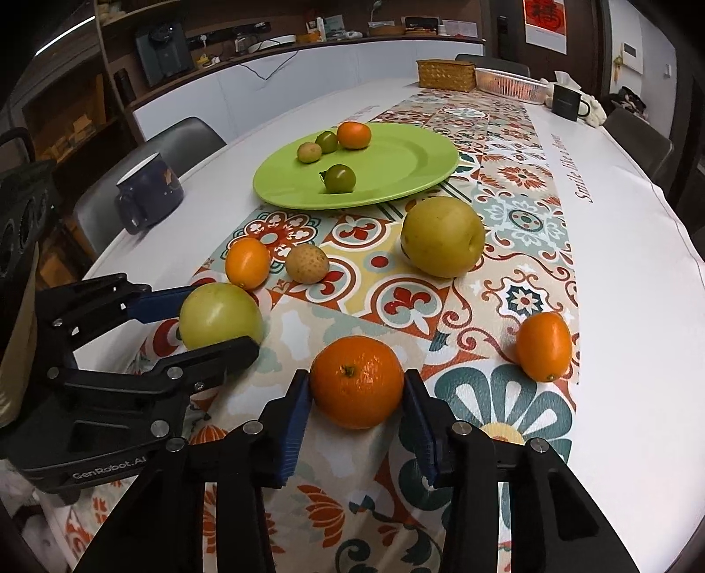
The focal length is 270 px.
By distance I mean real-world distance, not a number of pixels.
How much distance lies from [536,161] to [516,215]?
0.160 meters

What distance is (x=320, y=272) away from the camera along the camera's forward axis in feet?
0.539

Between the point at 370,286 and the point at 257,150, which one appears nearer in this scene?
the point at 370,286

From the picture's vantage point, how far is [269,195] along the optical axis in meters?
0.224

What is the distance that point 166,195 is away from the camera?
27.9 cm

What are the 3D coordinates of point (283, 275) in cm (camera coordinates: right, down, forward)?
(-5.1, -2.0, 18.6)

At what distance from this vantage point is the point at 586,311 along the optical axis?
133 mm

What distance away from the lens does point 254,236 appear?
22.2 centimetres

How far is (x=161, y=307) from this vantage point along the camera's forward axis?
128 mm

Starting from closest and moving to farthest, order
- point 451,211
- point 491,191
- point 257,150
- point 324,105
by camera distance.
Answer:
point 451,211 → point 491,191 → point 257,150 → point 324,105

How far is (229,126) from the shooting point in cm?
86.6

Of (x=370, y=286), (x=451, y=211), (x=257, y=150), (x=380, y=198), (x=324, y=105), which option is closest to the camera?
(x=451, y=211)

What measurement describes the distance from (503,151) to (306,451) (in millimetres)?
381

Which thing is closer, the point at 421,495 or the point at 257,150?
the point at 421,495

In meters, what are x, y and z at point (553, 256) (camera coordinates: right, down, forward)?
(0.148, -0.035, 0.163)

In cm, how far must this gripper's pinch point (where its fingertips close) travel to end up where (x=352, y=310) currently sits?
4.4

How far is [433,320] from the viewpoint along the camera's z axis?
148mm

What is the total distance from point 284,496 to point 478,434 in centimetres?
9.2

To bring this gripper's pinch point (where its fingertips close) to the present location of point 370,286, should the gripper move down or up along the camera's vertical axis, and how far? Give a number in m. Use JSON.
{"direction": "up", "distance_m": 0.047}

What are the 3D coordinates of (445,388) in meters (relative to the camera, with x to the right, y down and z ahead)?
(0.043, 0.042, 0.124)

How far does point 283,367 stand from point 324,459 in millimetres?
55

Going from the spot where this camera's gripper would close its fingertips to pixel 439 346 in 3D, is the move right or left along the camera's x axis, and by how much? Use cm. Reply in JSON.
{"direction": "right", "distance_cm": 4.3}

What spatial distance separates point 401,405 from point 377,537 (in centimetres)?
6.5

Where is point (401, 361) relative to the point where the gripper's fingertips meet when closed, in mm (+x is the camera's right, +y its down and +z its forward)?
(22, -7, 7)

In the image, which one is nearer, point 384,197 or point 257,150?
point 384,197

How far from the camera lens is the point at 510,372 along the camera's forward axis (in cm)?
12.2

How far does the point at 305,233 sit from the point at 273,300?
68mm
